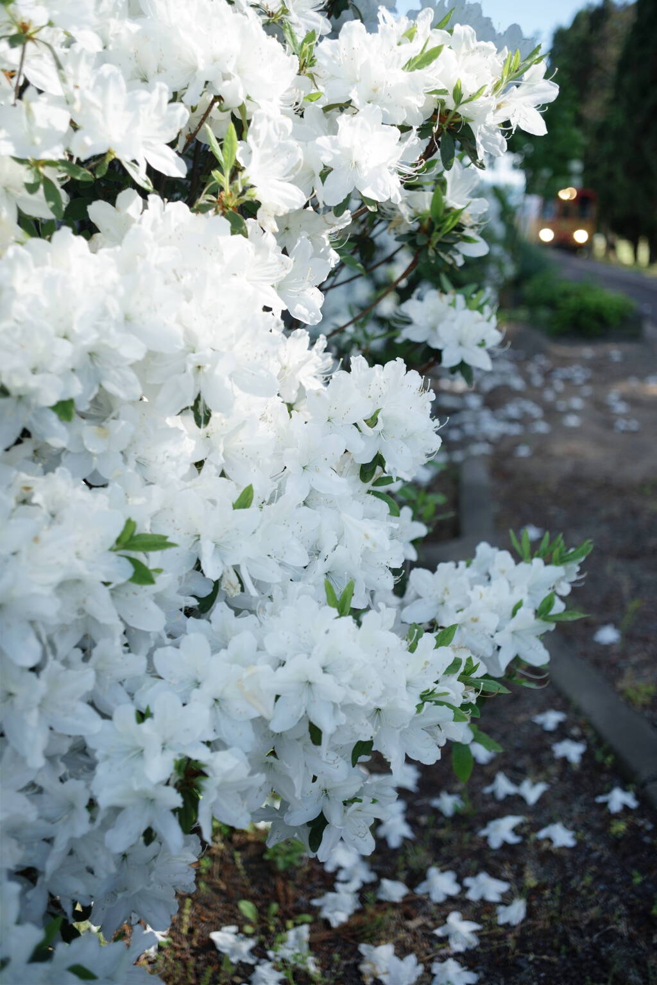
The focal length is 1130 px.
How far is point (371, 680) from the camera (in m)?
1.14
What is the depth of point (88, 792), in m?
1.12
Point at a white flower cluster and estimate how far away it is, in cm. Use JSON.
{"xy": [493, 604], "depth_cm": 129.8}
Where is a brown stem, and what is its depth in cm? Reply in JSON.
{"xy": [379, 297], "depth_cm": 136.7}
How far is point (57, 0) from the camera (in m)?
1.13
